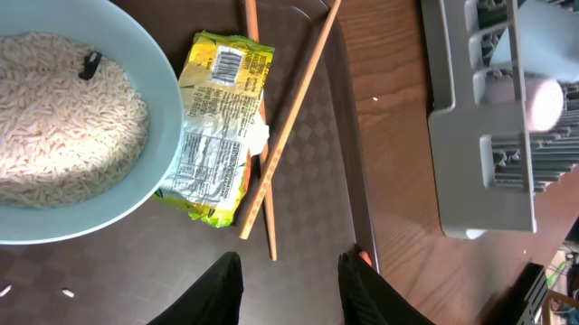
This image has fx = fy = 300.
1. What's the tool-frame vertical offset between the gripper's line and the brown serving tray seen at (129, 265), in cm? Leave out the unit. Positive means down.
+7.1
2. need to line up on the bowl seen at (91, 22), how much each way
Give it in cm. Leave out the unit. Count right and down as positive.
(-10.5, -7.1)
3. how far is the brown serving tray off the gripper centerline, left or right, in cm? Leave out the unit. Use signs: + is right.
-10.4
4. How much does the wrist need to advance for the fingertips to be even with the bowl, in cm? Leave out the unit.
10.1
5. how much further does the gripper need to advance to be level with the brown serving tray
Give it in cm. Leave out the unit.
6.9
